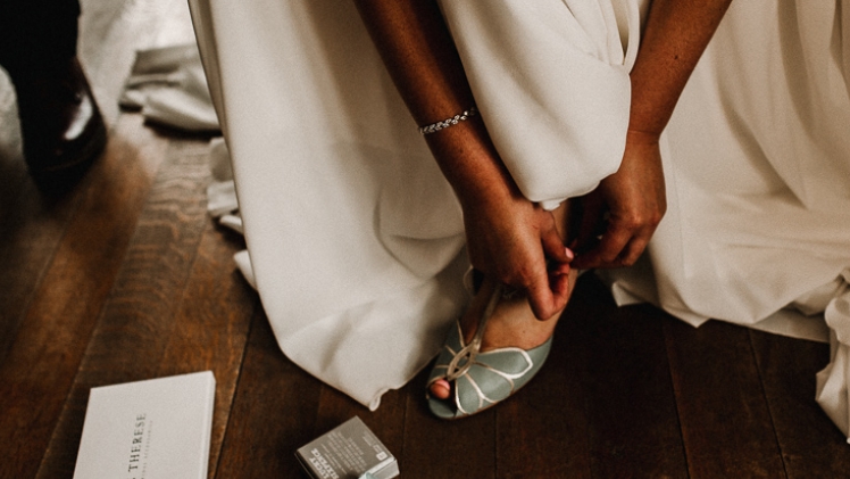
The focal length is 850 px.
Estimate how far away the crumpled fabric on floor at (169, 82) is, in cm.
165.4
